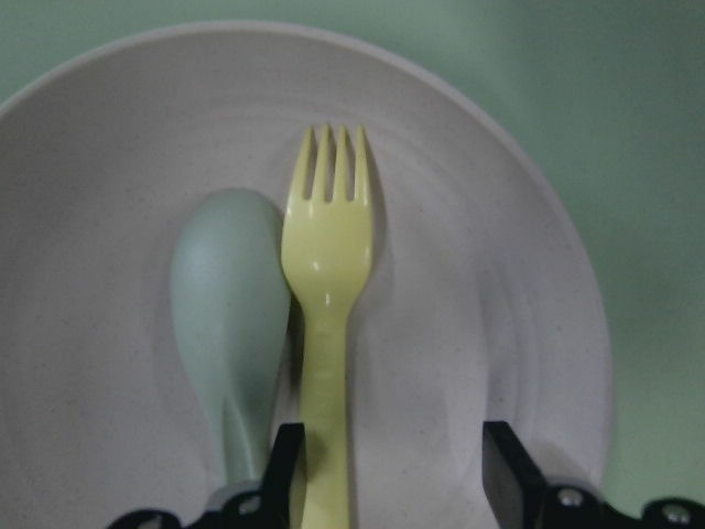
distance from point (270, 27) to the matte grey-green spoon at pixel (231, 309) is roughly 7.7 cm
From where the picture was taken, the matte grey-green spoon at pixel (231, 309) is about 14.8 cm away.
The distance from the camera to point (411, 433) is 16.4 cm.
From where the picture was taken, the speckled off-white round plate at pixel (496, 330) is about 16.2 cm away.
Given point (270, 27) and point (299, 335), the farther one from the lens is point (299, 335).
From the lens, point (162, 18) is about 15.6 cm away.
